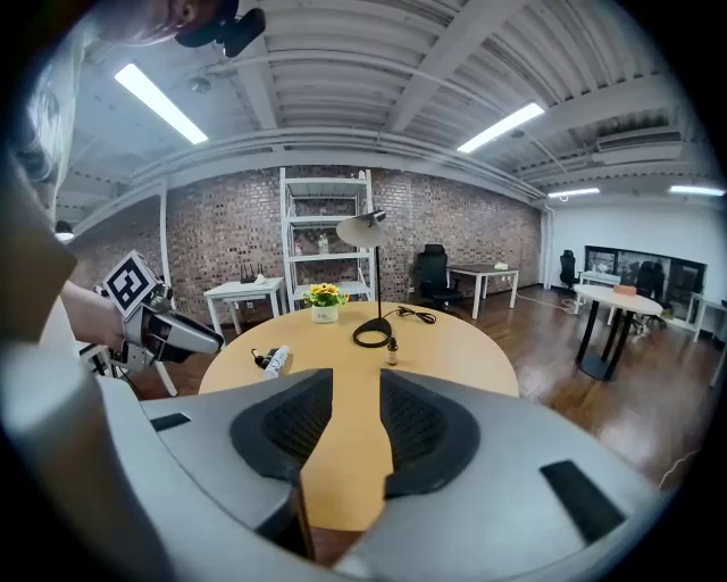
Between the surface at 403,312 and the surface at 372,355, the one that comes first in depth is the surface at 372,355.
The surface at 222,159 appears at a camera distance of 1.87 metres.
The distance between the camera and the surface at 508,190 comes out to 2.99 metres.
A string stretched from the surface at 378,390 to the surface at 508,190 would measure 5.01 metres.
